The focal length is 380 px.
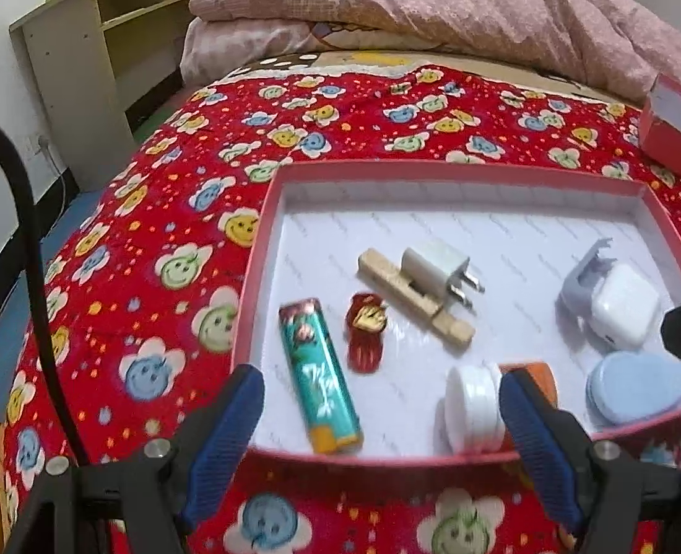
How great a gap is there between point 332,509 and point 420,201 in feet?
0.64

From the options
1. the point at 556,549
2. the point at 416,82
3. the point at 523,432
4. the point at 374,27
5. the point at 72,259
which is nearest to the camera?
the point at 523,432

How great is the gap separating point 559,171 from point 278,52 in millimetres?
567

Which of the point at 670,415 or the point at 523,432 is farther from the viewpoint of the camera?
the point at 670,415

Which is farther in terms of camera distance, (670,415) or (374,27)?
(374,27)

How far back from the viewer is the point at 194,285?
220 millimetres

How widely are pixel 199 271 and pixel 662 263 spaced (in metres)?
0.33

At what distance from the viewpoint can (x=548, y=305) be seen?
20.0 cm

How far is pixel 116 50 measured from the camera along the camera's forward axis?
112.2 centimetres

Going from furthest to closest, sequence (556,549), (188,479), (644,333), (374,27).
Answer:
(374,27) → (644,333) → (556,549) → (188,479)

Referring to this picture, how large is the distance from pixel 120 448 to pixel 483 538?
0.18 m

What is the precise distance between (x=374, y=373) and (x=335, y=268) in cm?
6.8

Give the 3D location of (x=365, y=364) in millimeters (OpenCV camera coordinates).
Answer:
(12, 44, 186)

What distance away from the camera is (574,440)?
0.229 ft

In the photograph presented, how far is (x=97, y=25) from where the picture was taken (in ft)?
2.52

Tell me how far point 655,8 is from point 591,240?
2883mm

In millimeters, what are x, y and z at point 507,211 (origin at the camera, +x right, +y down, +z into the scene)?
(117, -47, 245)

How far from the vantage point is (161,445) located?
7.5 cm

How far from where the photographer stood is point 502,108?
382mm

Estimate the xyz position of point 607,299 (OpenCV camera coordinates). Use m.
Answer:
(0.151, 0.014, 0.177)

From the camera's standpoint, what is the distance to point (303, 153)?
30.8cm

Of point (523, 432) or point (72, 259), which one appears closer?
point (523, 432)

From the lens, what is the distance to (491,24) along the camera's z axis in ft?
1.69
